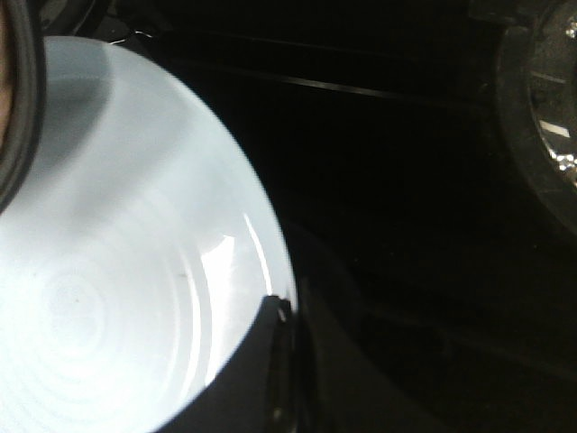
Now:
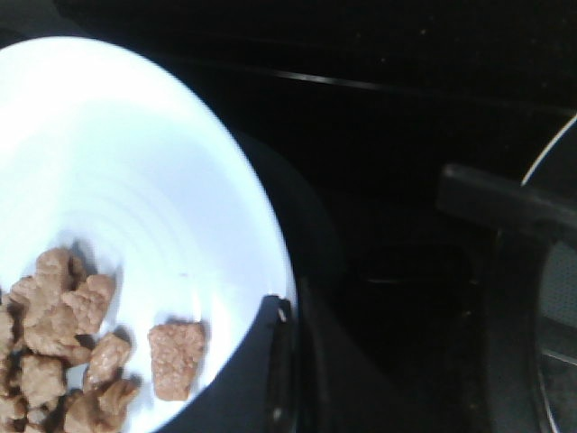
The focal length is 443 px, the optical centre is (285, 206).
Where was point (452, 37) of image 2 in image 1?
out of view
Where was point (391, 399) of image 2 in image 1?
on the gripper
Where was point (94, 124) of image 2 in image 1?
out of view
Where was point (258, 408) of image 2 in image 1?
on the gripper
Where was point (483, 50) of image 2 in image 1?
out of view
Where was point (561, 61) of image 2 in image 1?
out of view
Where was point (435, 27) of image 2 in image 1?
out of view
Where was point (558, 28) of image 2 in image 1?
out of view
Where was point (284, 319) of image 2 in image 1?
on the gripper
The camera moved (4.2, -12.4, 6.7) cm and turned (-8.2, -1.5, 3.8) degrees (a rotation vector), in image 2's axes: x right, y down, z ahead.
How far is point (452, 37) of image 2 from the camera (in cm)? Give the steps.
Match in image 1: out of view, so can't triangulate
Depth ≈ 15.0 cm
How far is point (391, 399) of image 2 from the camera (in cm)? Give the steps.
Match in image 1: it moves with the camera, so can't triangulate
Depth ≈ 6.8 cm
